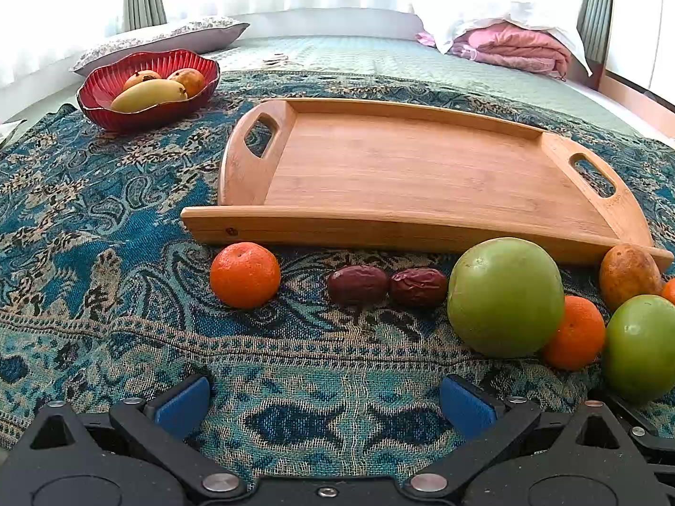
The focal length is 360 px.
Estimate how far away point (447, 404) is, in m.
0.132
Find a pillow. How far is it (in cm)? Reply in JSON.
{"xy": [203, 34], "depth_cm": 98.2}
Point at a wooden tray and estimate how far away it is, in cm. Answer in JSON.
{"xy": [348, 173], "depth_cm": 26.8}
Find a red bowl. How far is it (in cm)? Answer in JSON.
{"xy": [103, 84], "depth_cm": 39.0}
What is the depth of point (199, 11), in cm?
121.8
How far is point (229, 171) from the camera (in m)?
0.221
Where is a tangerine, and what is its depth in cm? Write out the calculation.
Location: (245, 276)
Edge pixels: (209, 275), (280, 275)
Span in pixels = 280 - 209 = 71 px
Physical span ≈ 3.5 cm
Depth = focal length · physical span / span in pixels = 360 · 3.5 / 71 = 17.7 cm
